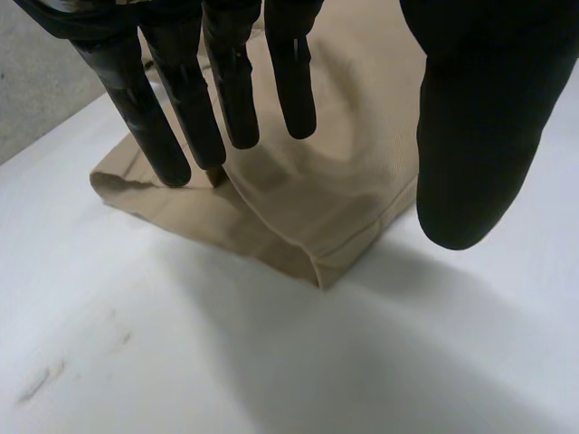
Distance of the spot at pixel (83, 112) from the lens? Give it in inches.
24.6 inches.
Distance of the spot at pixel (84, 80) from the lens? Give it in inches.
24.6 inches.
Distance of the spot at pixel (73, 131) from the lens? Give it in inches.
23.2 inches.
Distance of the spot at pixel (57, 55) from the lens? Give it in inches.
23.3 inches.
Distance of the spot at pixel (95, 136) from the lens? Give it in inches.
21.9 inches.
Distance of the spot at pixel (20, 128) from the lens? Give it in inches.
23.3 inches.
Estimate the true distance between the spot at pixel (84, 80) and the spot at pixel (33, 164). Give it in inches.
7.1 inches.
